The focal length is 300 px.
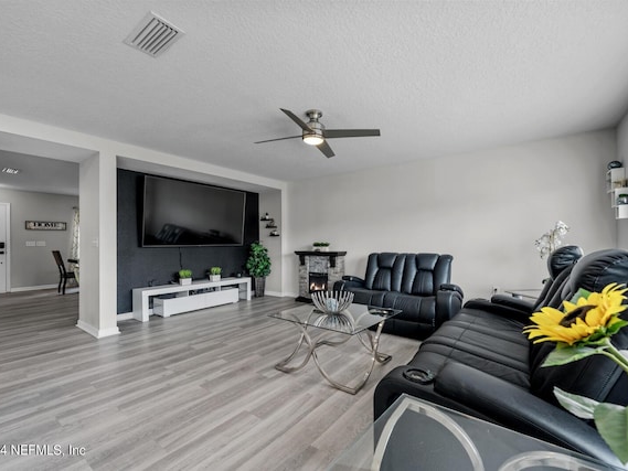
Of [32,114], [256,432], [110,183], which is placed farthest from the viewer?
[110,183]

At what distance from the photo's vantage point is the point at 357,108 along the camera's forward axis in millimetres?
2851

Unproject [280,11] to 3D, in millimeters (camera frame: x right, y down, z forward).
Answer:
(-183, -1251, 1667)

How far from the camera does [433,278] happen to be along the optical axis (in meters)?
4.06

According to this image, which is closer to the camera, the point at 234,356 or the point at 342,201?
the point at 234,356

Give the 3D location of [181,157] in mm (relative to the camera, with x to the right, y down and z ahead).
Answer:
(-1952, -1160, 4449)

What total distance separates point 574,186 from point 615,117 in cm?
83

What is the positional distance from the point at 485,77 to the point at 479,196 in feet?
7.43

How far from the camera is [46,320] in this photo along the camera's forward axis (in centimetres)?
451

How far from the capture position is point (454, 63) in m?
2.13

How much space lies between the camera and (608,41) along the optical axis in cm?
189

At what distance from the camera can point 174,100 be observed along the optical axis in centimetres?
271

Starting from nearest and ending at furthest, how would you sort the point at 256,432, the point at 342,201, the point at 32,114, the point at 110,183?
the point at 256,432, the point at 32,114, the point at 110,183, the point at 342,201

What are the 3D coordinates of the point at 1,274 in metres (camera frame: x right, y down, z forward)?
(-7.07, 0.87, 6.91)

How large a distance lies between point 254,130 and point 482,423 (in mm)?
3255

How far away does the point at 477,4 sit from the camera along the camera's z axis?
161 centimetres

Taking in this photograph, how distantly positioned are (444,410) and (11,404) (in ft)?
9.69

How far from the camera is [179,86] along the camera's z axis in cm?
246

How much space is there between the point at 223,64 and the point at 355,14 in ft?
3.30

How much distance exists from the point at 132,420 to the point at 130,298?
3.22 metres

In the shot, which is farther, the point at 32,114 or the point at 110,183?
the point at 110,183

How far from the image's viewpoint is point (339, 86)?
2.45 m

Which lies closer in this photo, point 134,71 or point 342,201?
point 134,71
